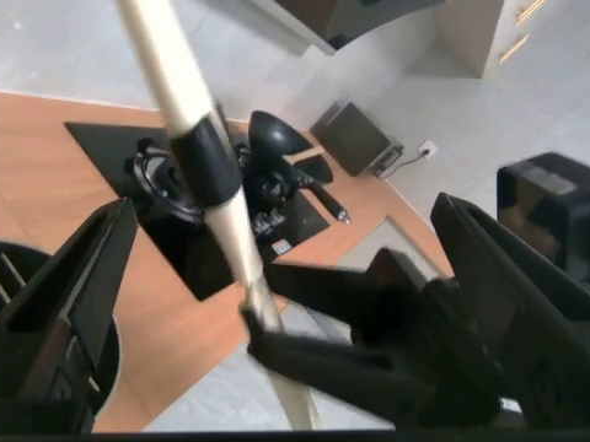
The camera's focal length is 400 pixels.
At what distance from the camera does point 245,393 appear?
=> Around 168.3cm
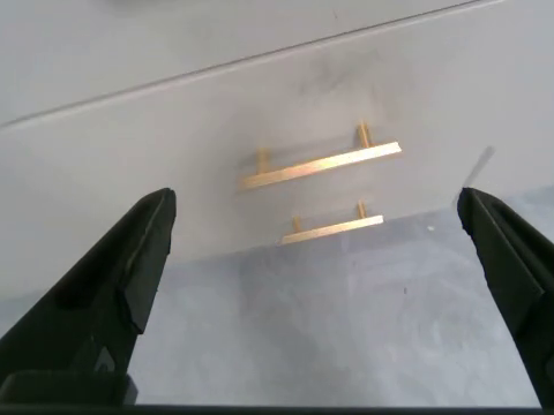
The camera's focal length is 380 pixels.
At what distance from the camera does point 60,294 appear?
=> Around 7.9cm
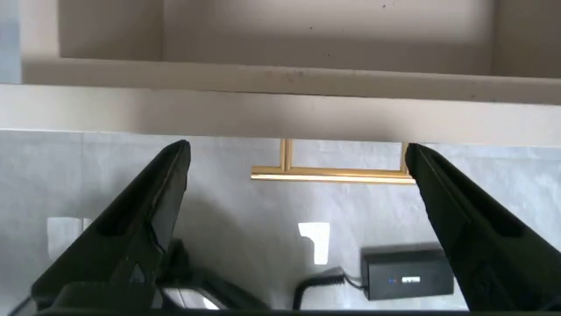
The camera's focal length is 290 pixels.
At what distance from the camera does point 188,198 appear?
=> Around 66.0cm
